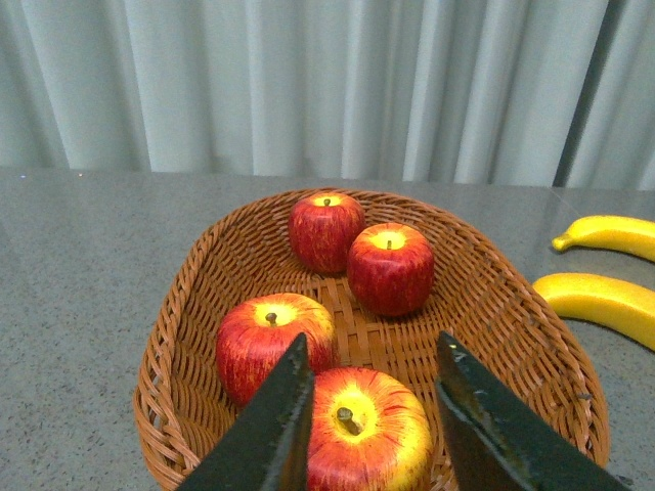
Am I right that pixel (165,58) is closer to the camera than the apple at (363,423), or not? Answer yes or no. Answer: no
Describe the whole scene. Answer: A brown wicker basket with four red and yellow apples rests on a speckled gray surface. Two yellow bananas lie to its right, and a pale paneled backdrop stands behind. Two dark gripper fingers reach in from the bottom edge.
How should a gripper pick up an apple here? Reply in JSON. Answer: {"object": "apple", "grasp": "close the fingers around opposite sides", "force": "gentle but firm", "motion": "lift straight up", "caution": "avoid hitting the basket rim"}
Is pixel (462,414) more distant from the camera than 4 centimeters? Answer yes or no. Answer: yes
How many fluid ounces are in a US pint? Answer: There are 16 US fluid ounces in one US pint.
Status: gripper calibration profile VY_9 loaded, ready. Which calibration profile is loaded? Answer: Profile VY_9
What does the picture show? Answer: A wicker basket holding four red and yellow apples sits on a gray surface, with two bananas beside it and dark gripper fingers in front.
